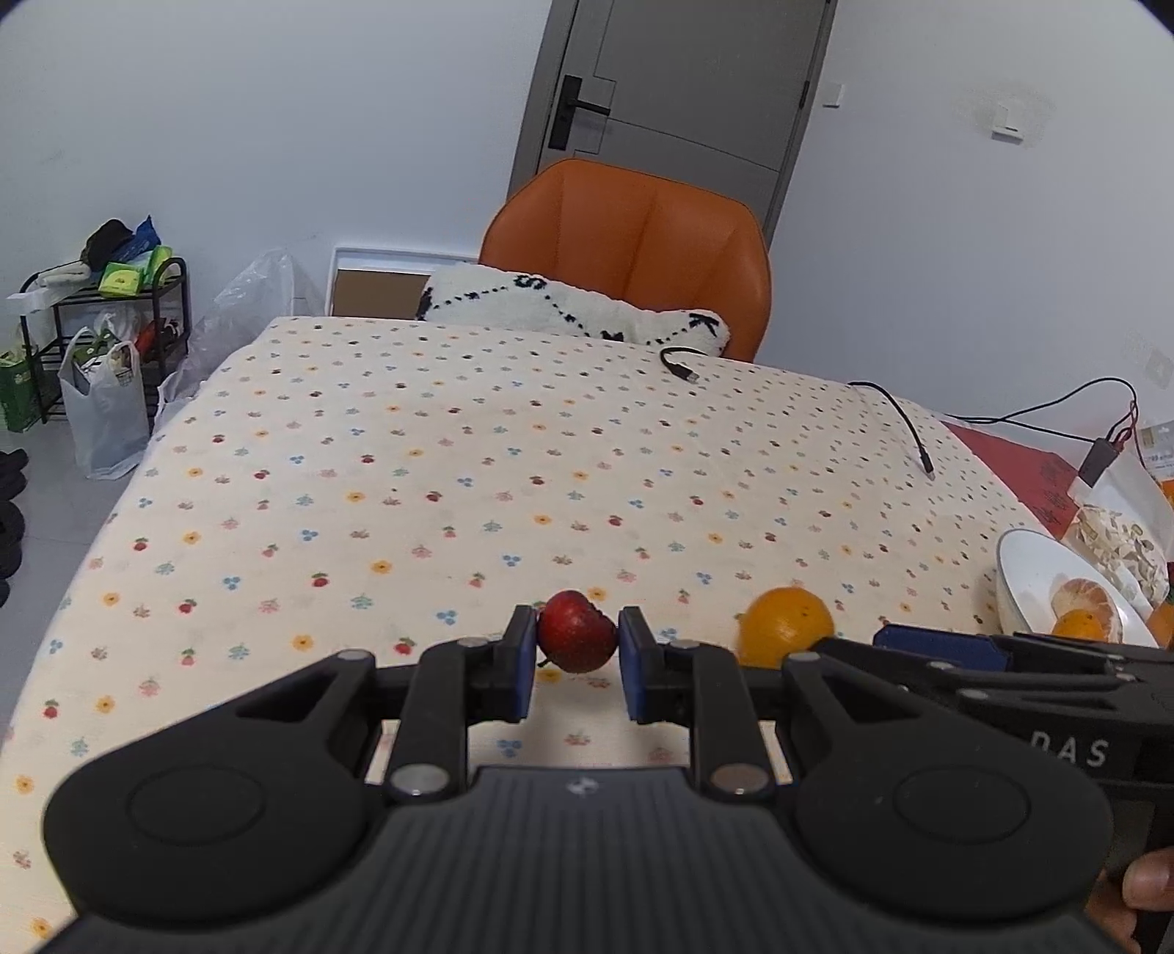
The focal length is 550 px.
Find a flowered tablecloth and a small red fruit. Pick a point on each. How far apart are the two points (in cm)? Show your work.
Flowered tablecloth: at (440, 477), depth ~ 26.8 cm
Small red fruit: at (576, 640), depth ~ 14.1 cm
Offset in the image plane ~ 8.3 cm
Depth offset = 26.8 - 14.1 = 12.7 cm
Distance = sqrt(offset in the image plane**2 + depth offset**2) = sqrt(8.3**2 + 12.7**2) = 15.2 cm
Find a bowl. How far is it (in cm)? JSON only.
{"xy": [1027, 565], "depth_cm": 28.8}
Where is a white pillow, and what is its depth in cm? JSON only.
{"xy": [572, 308], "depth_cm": 79.5}
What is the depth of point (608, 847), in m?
0.05
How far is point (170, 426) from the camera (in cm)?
24.5
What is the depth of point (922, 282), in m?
1.06
